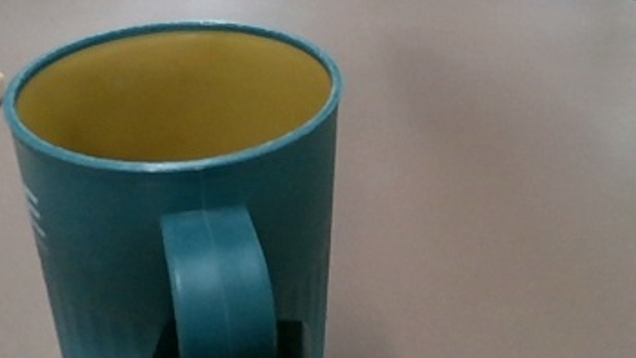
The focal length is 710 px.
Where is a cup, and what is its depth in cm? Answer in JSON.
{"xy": [177, 142], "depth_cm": 21.4}
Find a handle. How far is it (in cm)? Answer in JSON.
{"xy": [218, 271], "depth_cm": 12.7}
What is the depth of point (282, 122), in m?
0.20
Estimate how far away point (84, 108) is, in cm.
19.2
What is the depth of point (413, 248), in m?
0.34
